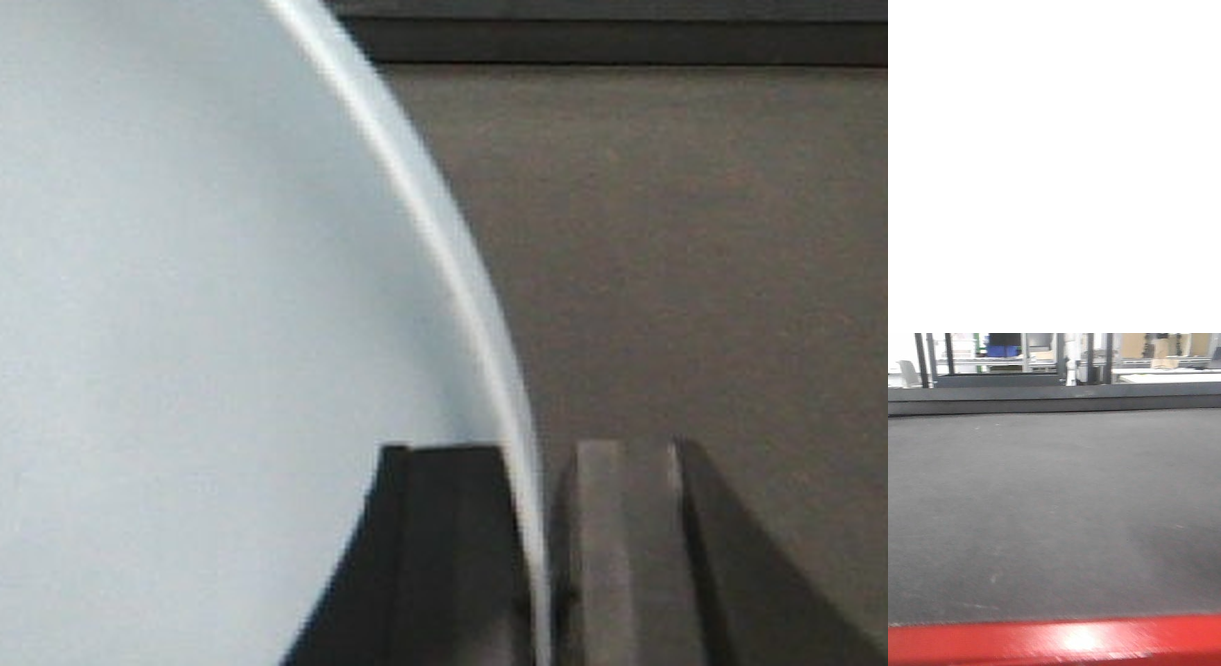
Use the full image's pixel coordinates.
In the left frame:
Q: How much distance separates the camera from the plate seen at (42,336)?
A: Roughly 14.9 cm
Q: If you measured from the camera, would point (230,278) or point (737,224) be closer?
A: Point (230,278)
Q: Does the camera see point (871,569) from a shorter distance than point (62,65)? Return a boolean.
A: False
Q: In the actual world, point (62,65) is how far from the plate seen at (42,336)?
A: Roughly 3.3 cm
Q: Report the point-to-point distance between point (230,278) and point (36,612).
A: Roughly 4.7 cm
